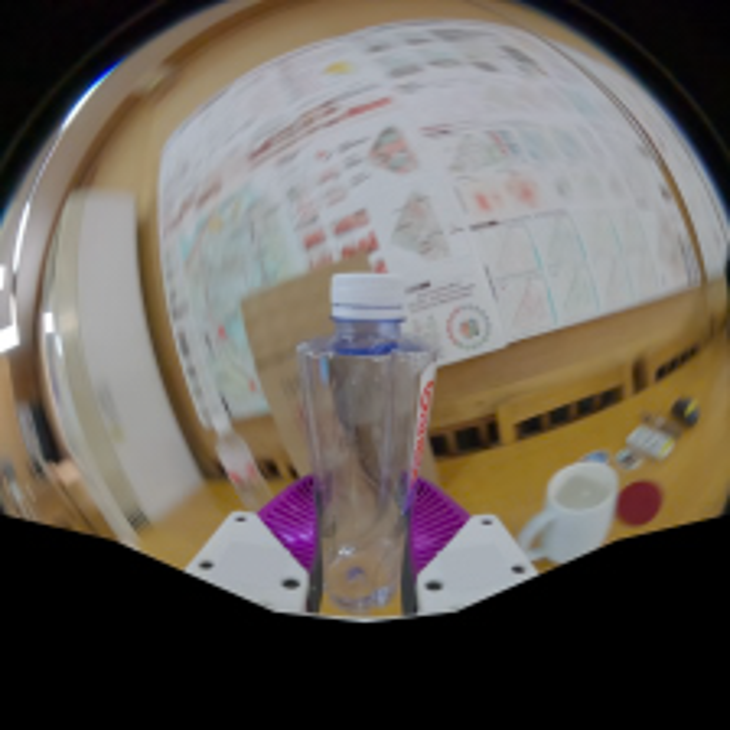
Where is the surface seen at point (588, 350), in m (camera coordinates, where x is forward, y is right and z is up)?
(0.481, 0.489, 0.030)

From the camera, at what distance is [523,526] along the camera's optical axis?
0.289m

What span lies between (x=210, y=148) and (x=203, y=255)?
39.8cm

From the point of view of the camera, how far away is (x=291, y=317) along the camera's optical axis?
0.408 metres

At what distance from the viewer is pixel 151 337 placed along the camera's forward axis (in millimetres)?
785

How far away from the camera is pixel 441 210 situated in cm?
49.3

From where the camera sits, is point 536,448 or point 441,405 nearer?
point 536,448

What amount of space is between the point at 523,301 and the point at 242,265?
645 millimetres

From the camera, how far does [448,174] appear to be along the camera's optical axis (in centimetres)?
47.4

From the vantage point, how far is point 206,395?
74.2 cm

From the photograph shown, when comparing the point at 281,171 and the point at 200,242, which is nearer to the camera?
the point at 281,171

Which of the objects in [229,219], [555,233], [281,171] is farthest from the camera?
[229,219]

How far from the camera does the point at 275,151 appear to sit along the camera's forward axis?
1.825 feet

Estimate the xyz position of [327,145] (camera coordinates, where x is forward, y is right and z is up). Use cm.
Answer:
(52.1, -9.0, 51.8)

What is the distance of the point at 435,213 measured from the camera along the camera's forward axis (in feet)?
1.634

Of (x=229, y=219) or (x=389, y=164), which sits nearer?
(x=389, y=164)

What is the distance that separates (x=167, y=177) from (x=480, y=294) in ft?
3.621

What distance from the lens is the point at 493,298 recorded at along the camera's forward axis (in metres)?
0.500

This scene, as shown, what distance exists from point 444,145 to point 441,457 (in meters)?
0.716

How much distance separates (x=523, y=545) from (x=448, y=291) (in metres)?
0.449

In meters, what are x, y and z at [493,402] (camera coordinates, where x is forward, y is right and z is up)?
(0.564, 0.275, -0.083)

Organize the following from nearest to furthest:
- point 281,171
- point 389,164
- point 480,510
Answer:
point 480,510 → point 389,164 → point 281,171

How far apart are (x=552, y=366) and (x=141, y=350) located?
113.3cm
